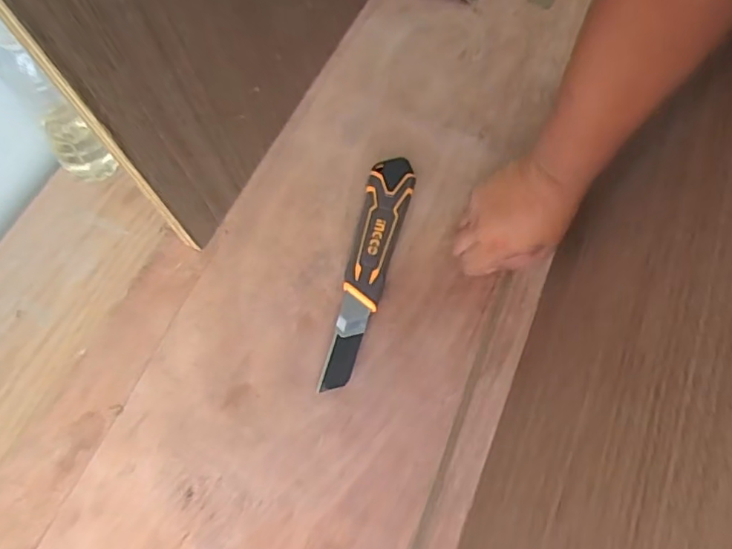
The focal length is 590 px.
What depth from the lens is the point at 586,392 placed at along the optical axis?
14.88 inches

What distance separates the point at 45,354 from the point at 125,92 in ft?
0.836

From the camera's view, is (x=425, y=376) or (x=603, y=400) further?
(x=425, y=376)

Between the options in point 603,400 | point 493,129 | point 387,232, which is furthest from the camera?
point 493,129

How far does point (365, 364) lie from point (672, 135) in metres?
0.302

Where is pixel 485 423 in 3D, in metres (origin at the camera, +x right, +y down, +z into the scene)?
(0.104, 0.130, 0.518)

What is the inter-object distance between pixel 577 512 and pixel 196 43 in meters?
0.431

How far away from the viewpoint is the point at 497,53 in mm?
687

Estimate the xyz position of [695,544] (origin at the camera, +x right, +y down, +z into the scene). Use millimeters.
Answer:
(126, 103, 227)

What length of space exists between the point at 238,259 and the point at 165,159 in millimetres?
122

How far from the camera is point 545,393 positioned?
445mm

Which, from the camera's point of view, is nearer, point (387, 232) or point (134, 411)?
point (134, 411)

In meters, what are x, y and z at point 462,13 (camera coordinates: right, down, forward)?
(0.113, -0.308, 0.699)

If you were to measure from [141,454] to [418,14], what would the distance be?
0.557m

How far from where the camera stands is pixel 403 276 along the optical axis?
56.2cm

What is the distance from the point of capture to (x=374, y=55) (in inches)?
26.20

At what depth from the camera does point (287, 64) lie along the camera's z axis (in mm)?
599

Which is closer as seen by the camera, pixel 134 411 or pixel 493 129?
pixel 134 411

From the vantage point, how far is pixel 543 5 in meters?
0.718

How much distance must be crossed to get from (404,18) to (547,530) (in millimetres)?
572

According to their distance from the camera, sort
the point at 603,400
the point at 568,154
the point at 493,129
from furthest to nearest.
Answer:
1. the point at 493,129
2. the point at 568,154
3. the point at 603,400

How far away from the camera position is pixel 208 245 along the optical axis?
570mm

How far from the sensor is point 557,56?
0.689 m
